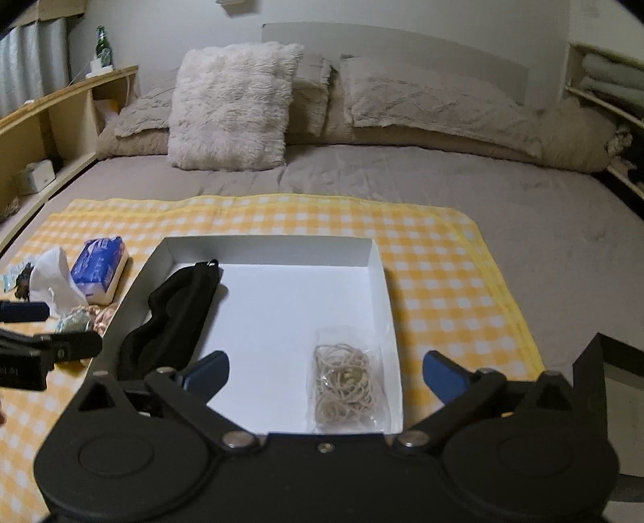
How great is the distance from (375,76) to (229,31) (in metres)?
0.641

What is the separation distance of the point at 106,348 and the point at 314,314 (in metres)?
0.266

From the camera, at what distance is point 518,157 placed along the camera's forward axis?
2.747 feet

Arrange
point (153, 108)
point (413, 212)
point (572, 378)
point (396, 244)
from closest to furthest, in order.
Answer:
point (572, 378)
point (396, 244)
point (413, 212)
point (153, 108)

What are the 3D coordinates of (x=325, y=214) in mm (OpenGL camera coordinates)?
(-8, 119, -544)

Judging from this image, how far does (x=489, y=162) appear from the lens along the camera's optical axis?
81.6 centimetres

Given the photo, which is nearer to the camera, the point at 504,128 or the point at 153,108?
the point at 153,108

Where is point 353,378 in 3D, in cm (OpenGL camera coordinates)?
(2.3, -9.5, -27.5)

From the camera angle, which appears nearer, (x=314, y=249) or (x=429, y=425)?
(x=429, y=425)

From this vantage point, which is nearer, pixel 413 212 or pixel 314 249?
pixel 314 249

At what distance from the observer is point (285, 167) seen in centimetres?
71.2

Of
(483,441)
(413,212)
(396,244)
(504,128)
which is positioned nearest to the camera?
(483,441)

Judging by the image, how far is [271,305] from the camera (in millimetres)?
385

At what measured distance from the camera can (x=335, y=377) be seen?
271 millimetres

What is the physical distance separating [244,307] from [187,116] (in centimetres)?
61.4

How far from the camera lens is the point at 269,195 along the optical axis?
59.0cm

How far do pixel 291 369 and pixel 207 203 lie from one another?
1.376 feet

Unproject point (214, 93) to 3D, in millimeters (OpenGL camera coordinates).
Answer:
(-296, 480, -622)

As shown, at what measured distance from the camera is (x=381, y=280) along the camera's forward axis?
362 millimetres

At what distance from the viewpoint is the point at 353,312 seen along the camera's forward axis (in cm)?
38.0

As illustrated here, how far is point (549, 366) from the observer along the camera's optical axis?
0.311 m

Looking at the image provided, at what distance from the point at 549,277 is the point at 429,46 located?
1057 mm

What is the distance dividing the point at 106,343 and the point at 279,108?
0.657 metres
